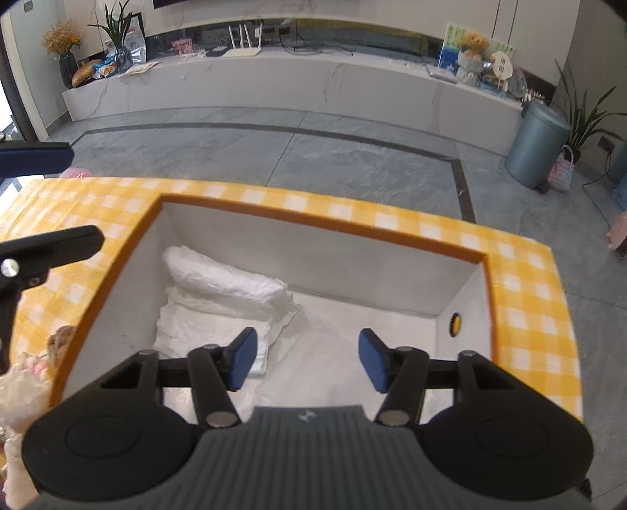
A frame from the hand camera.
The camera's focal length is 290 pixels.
Which would the camera see as farther away: the point at column 394, row 296 or the point at column 498, row 339?
The point at column 394, row 296
How far from the camera would you say the box seen at column 314, row 251 is in millimetres?
249 millimeters
How far does the camera sit from the point at column 344, row 145 in millimetres?
1221 millimeters
Estimate the camera's range to the point at column 177, row 104. I need it in millimetres.
1477 millimeters
